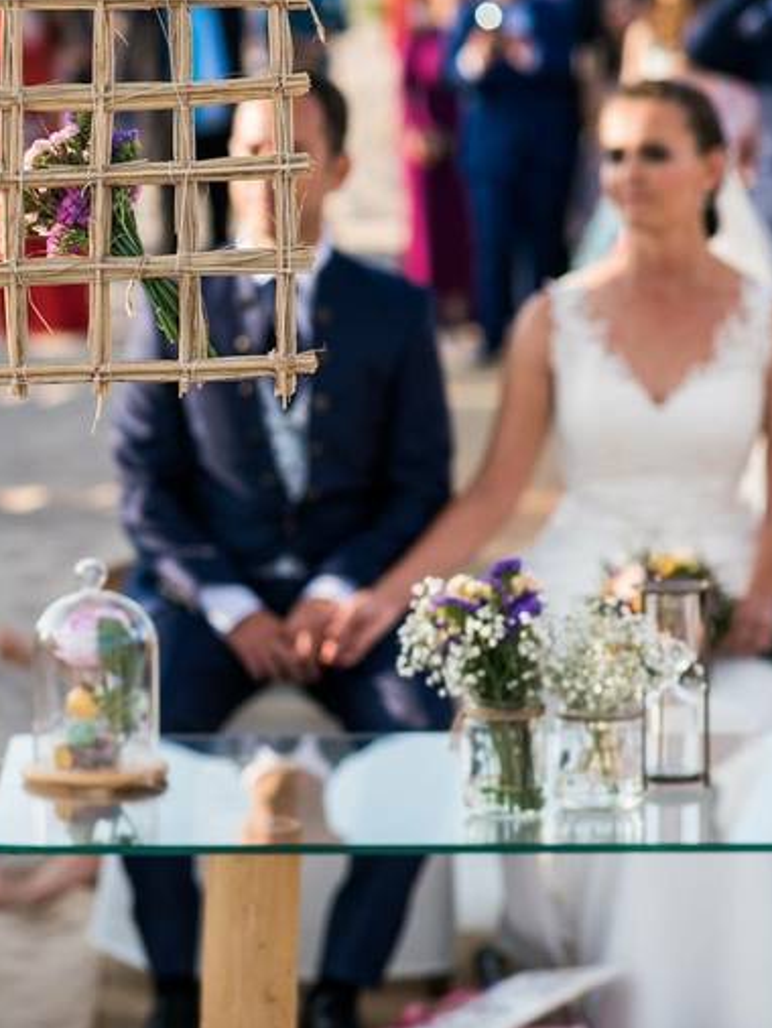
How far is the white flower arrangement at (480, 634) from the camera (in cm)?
334.8
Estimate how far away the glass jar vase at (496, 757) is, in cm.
329.9
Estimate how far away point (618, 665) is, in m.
3.316
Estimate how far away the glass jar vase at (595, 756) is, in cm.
329.9
